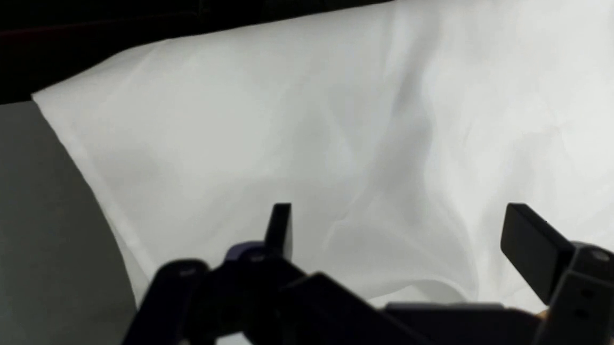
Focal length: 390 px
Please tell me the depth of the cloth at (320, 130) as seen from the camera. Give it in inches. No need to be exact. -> 15 inches
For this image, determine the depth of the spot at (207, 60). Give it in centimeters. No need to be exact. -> 35 centimeters
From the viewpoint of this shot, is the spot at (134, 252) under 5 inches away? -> no
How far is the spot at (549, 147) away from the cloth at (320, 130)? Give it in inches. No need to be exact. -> 11 inches
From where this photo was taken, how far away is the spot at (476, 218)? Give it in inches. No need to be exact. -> 16 inches
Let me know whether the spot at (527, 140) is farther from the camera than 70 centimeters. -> no
